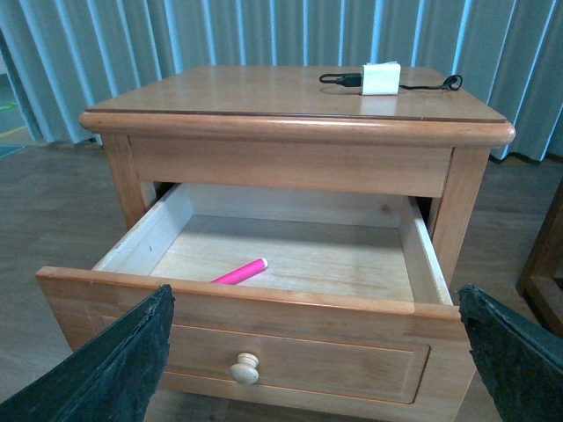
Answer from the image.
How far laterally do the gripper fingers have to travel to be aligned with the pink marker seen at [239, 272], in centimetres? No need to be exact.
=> 6 centimetres left
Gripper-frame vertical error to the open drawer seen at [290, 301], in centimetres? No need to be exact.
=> 12 centimetres down
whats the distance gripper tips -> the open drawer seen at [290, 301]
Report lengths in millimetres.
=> About 173 millimetres
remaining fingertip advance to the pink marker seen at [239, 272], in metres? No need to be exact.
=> About 0.27 metres
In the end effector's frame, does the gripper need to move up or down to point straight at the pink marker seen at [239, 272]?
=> Down
